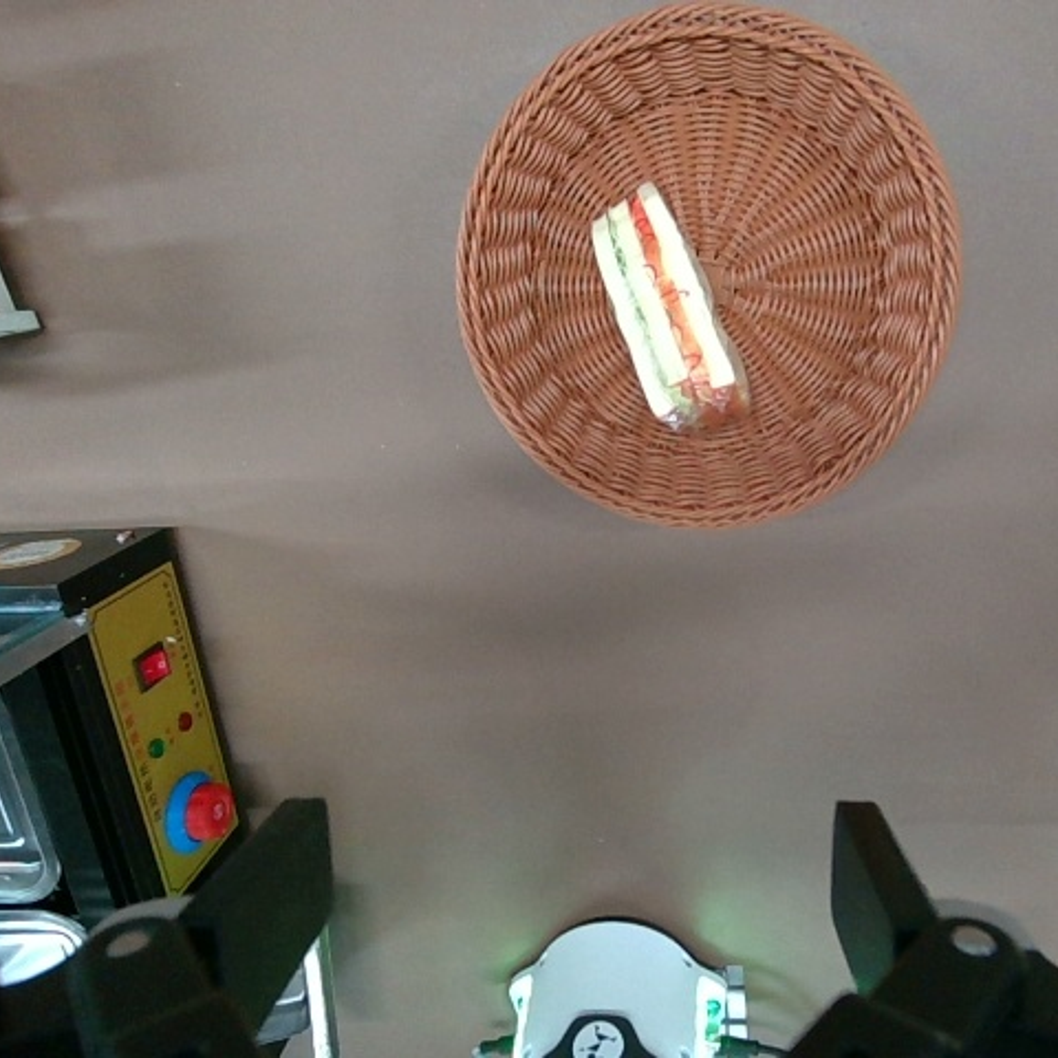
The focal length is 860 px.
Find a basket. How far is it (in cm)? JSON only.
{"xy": [823, 177], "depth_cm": 51.0}
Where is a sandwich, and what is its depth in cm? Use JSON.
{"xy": [668, 311], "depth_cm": 46.0}
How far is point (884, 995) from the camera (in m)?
0.092
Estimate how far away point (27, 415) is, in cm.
61.1
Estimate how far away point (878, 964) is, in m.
0.116
